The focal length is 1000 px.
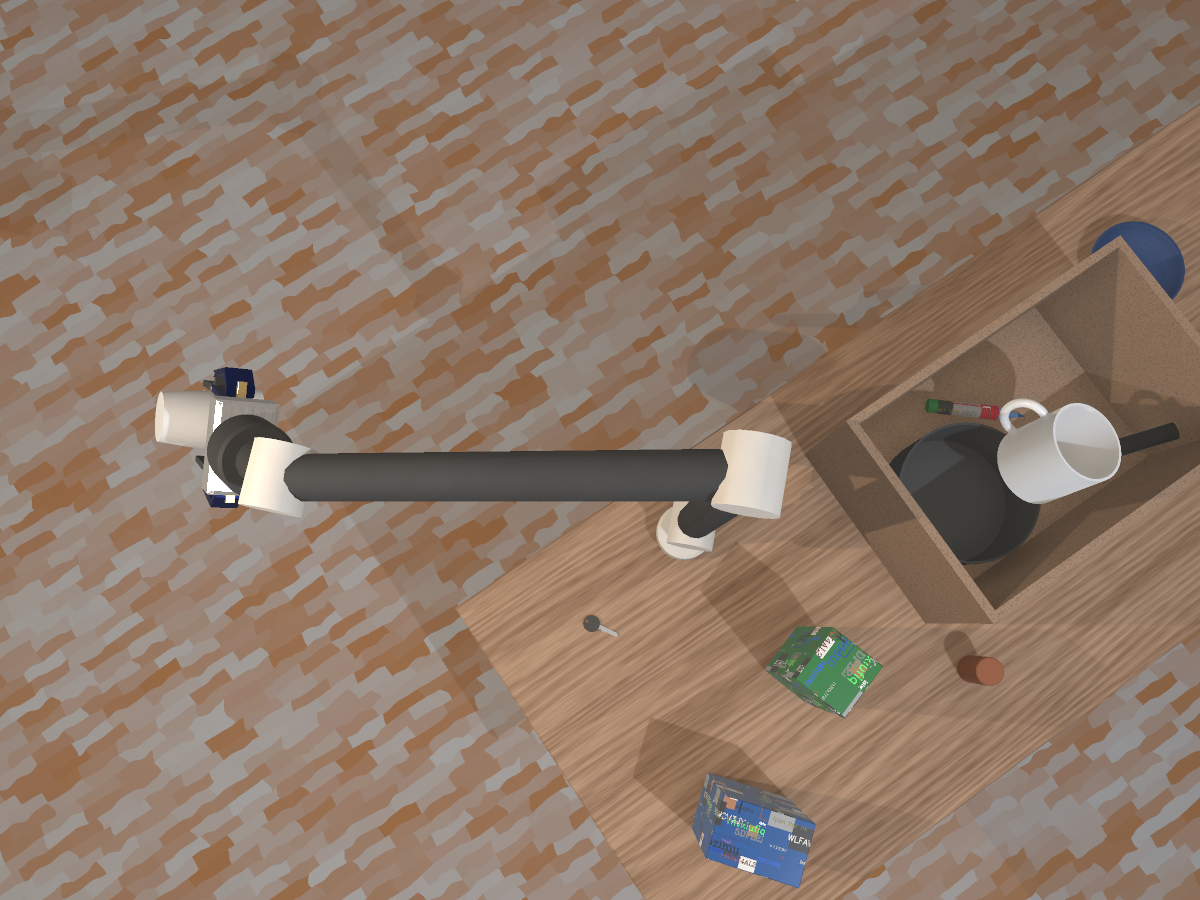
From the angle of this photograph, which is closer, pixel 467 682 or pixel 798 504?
pixel 798 504

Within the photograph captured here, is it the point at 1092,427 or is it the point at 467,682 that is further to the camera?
the point at 467,682

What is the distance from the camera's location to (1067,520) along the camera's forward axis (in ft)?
4.067

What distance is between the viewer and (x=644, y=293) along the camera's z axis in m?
2.258

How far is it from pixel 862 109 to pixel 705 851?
1.826 meters

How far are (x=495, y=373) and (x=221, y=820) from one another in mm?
1095

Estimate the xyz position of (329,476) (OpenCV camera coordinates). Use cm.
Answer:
(-21.8, 2.1, 80.8)

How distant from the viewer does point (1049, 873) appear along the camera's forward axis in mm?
2053

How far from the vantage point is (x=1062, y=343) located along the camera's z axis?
1.322 metres

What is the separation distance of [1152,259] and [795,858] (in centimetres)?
91.2

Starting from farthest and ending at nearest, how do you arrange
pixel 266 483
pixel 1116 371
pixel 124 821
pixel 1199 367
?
1. pixel 124 821
2. pixel 1116 371
3. pixel 1199 367
4. pixel 266 483

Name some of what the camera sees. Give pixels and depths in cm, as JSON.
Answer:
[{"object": "marker", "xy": [966, 409], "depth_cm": 128.8}, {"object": "cylinder", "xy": [980, 670], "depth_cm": 118.9}]

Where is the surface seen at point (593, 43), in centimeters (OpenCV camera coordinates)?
(-1.5, -95.8, 236.0)

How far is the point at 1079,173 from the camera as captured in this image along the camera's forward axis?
231.0 cm

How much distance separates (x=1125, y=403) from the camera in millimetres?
1277

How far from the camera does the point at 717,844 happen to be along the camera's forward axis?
3.495 feet

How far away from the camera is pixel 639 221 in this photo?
90.02 inches

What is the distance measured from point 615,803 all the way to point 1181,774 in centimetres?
149.2
